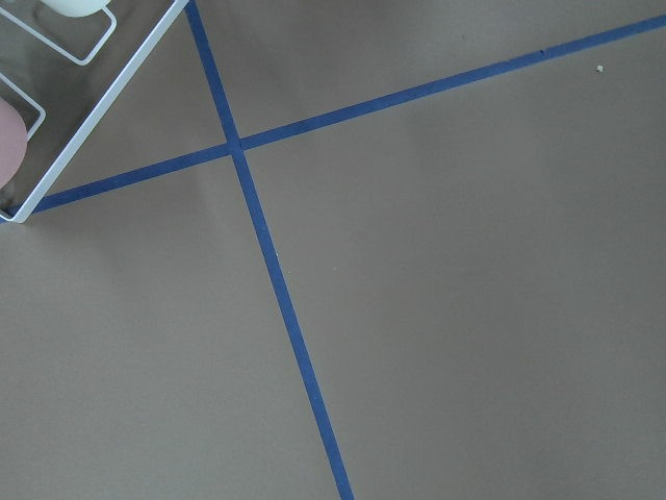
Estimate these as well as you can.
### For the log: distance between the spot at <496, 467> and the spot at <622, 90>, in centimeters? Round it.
33

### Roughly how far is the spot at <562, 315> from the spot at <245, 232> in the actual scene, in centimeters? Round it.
27

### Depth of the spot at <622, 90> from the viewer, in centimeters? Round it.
41

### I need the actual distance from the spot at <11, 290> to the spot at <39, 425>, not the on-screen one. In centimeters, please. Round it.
10

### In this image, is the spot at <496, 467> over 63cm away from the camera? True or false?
False.

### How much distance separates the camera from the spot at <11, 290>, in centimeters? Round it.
36

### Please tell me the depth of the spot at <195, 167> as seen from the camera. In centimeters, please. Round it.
38

